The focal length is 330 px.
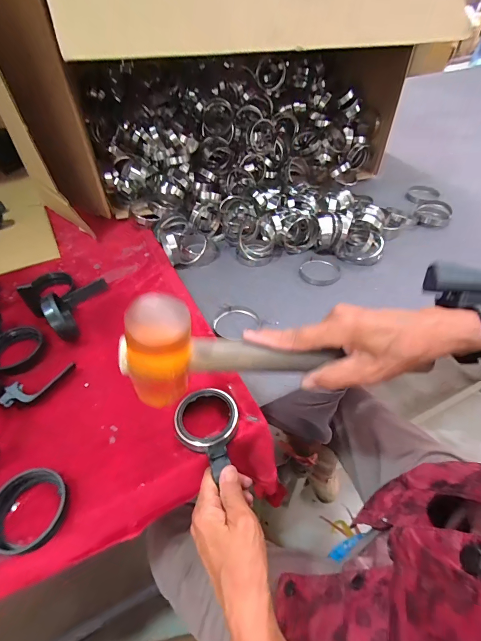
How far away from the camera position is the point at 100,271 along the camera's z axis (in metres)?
0.589

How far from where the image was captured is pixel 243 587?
27.7cm

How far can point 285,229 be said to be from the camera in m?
0.614

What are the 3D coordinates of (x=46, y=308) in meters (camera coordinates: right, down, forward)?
(-0.252, -0.016, 0.431)

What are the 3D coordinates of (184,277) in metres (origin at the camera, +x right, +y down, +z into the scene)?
(-0.100, -0.077, 0.595)

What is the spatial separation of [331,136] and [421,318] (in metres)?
0.689

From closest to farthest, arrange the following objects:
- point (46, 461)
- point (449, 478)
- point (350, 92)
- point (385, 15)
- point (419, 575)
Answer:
point (419, 575), point (46, 461), point (449, 478), point (385, 15), point (350, 92)

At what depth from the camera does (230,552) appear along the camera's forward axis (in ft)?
0.950

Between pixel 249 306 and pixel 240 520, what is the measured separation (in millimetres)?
319

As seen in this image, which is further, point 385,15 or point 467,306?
point 385,15

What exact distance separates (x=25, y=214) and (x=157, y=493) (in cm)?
70.2

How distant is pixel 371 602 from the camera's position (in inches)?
12.63

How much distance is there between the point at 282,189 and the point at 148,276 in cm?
37.5

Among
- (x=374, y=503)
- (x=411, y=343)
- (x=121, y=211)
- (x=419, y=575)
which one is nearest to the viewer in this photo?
(x=419, y=575)

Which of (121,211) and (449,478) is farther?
(121,211)

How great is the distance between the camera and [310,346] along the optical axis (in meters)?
0.295

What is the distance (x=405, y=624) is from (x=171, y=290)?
46.9cm

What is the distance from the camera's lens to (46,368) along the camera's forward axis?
1.477 feet

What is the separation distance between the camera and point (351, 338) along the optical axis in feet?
0.934

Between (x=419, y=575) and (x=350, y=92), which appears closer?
(x=419, y=575)

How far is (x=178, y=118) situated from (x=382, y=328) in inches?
28.35

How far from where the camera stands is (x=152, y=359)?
27.2 cm

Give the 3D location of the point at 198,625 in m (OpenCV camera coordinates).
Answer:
(-0.055, 0.400, 0.435)
